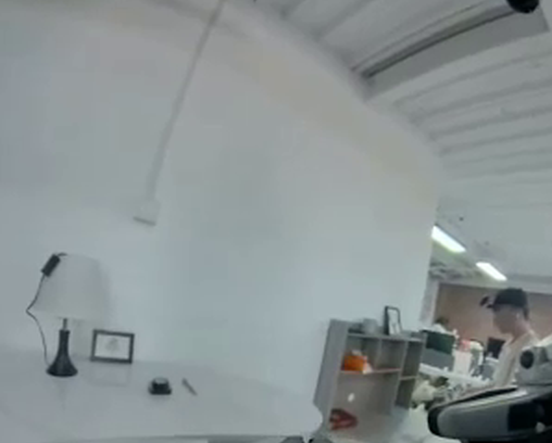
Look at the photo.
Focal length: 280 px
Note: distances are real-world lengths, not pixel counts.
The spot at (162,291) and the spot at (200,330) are 22.9 cm apart.
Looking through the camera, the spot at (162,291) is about 102.7 cm away.
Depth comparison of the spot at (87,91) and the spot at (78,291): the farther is the spot at (87,91).
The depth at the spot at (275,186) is 134.5 cm.
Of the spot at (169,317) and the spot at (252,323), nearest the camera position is the spot at (169,317).
